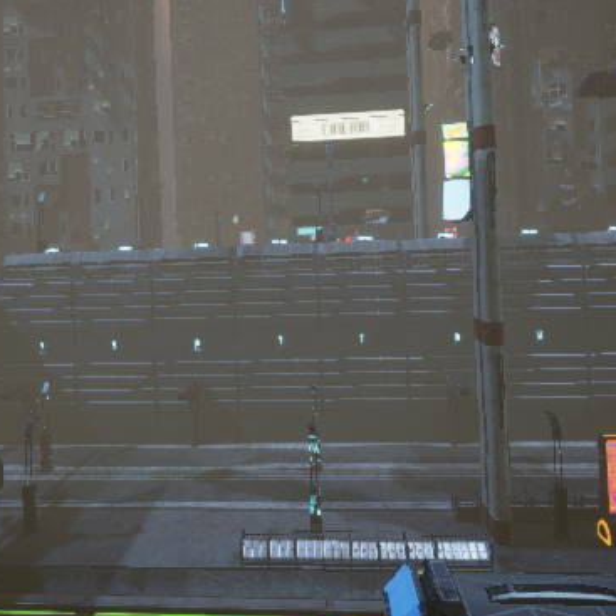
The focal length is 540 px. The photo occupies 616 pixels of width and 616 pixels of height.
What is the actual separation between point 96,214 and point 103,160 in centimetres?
545

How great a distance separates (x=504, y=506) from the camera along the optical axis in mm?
26453

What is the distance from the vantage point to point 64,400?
39508 mm

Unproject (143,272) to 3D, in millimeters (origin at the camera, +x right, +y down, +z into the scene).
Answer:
(-12272, -2775, 38901)

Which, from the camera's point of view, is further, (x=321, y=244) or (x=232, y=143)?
(x=232, y=143)

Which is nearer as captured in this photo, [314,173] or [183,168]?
[314,173]

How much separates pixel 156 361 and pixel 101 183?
2261 centimetres

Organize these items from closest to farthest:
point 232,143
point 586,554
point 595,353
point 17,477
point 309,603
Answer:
point 309,603
point 586,554
point 17,477
point 595,353
point 232,143

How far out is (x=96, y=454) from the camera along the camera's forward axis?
125 feet

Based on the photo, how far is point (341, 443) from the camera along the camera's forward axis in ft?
129

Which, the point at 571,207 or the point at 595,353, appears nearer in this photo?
the point at 595,353

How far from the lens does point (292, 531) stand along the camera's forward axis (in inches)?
1108

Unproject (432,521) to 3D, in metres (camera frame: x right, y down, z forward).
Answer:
(6.04, 10.37, 29.03)

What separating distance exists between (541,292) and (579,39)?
26453mm

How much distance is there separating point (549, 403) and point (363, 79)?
31193mm

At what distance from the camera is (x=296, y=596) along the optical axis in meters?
24.6

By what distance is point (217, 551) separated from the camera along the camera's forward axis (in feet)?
86.7

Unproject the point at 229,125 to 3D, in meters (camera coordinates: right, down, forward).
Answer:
(-11.63, -26.81, 74.56)

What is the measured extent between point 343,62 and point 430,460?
34.1m

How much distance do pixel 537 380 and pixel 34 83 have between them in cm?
5356

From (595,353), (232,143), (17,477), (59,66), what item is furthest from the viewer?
(232,143)

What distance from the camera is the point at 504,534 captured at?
2659 centimetres

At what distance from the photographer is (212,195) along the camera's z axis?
74.4 metres
